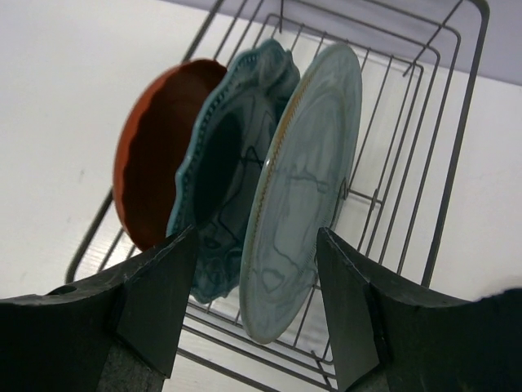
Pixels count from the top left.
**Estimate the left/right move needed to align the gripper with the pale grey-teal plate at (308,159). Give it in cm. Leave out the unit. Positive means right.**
3.3

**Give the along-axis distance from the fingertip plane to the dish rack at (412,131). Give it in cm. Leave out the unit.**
23.6

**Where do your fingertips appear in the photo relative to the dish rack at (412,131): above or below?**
below

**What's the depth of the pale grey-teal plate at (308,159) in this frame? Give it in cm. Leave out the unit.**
22.0

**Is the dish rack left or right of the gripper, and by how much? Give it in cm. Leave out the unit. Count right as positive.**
18.4

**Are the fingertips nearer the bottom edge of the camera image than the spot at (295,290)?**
no

